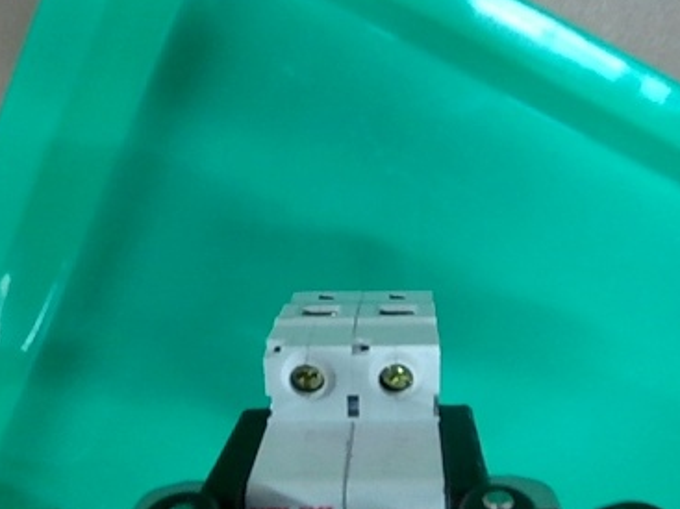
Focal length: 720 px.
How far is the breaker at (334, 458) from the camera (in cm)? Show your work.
Real size ≈ 3.4 cm
Edges: (256, 458), (441, 458)
Apparent size = 441 - 256 = 185 px
Distance = focal length * real size / apparent size = 720 * 3.4 / 185 = 13.2 cm
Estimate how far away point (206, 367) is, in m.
0.226
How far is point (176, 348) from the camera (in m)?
0.224
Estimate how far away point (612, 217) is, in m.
0.216
